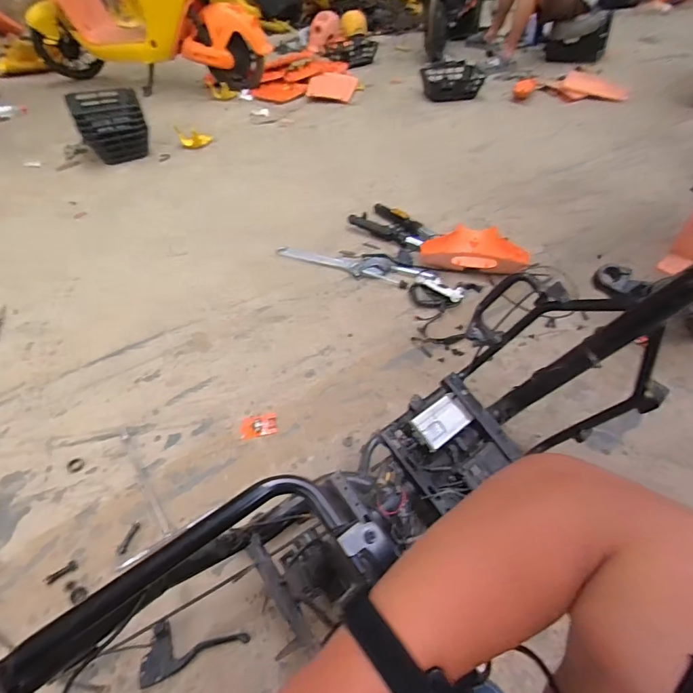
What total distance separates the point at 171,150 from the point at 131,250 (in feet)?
2.67

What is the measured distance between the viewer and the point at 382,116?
2.21m

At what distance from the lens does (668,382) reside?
1.04 meters

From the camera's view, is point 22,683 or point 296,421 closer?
point 22,683

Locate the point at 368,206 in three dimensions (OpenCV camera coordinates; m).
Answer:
(0.080, -0.506, 1.513)

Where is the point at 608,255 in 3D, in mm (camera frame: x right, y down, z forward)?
(848, -293, 1354)

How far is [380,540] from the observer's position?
33.9 cm

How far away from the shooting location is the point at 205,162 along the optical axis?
1.80 m

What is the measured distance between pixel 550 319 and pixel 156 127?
2096 mm

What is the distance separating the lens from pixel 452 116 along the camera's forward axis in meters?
2.22

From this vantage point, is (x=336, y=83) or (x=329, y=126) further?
(x=336, y=83)

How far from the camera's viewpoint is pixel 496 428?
31.32 inches

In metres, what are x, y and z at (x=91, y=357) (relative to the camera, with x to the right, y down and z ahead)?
(-0.645, 0.027, 1.061)

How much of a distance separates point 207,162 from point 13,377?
46.40 inches

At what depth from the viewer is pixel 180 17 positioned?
7.283ft

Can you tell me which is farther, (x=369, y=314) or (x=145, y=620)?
(x=369, y=314)

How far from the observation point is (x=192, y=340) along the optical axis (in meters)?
1.09

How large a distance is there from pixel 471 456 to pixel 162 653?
1.930 ft

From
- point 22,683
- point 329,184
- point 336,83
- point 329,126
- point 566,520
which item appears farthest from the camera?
point 336,83

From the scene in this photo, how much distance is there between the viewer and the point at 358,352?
1.06m

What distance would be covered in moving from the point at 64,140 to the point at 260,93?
41.88 inches

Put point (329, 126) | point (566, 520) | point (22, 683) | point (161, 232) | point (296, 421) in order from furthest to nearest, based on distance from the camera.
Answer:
point (329, 126) → point (161, 232) → point (296, 421) → point (22, 683) → point (566, 520)

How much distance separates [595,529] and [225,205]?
1.57m
